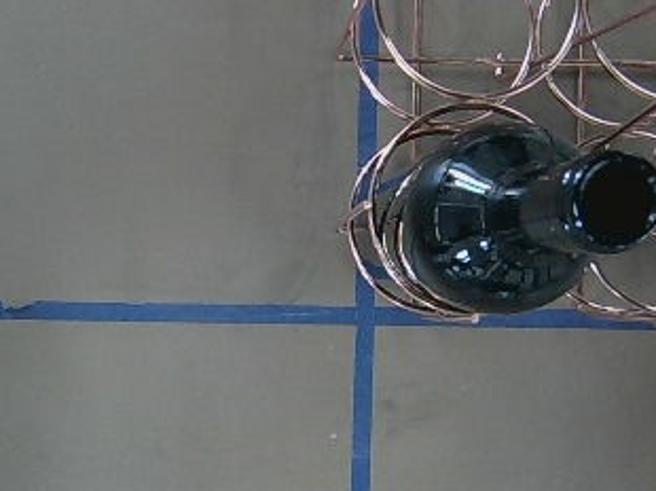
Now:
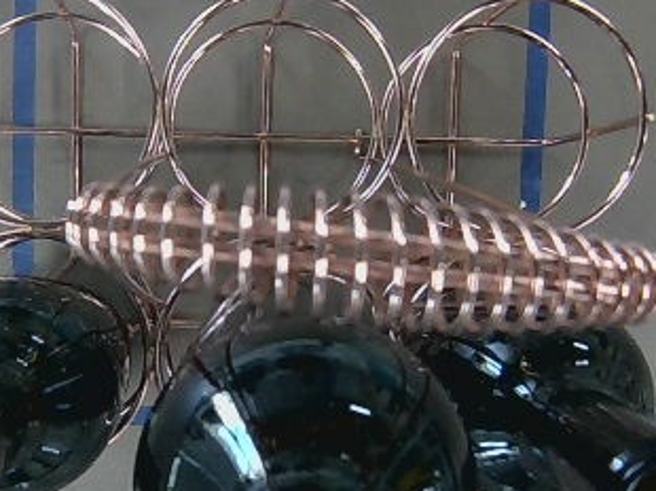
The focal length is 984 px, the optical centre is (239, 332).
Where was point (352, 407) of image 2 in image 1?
out of view
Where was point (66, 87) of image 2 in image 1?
[408, 23]
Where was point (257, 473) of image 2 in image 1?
out of view
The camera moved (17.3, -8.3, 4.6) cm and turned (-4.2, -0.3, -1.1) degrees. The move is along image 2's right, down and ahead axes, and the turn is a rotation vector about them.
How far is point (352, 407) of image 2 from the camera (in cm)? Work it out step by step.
Same point in image 1: out of view, so can't triangulate
Depth ≈ 19.3 cm
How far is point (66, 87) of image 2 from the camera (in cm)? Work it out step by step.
Same point in image 1: (408, 23)
Lens distortion: small
With the camera's turn undone = (408, 23) rotated by (4.2, 0.3, 1.1) degrees = (425, -55)
Parallax in x = 425 - 66 = 359 px
Pixels from centre = 425 - 239 = 186 px
Depth = (focal length · move right - pixels from centre · move ahead) / parallax = (984 · 17.3 - 186 · 4.6) / 359 = (17023.2 - 855.6) / 359 = 16167.6 / 359 = 45.0 cm
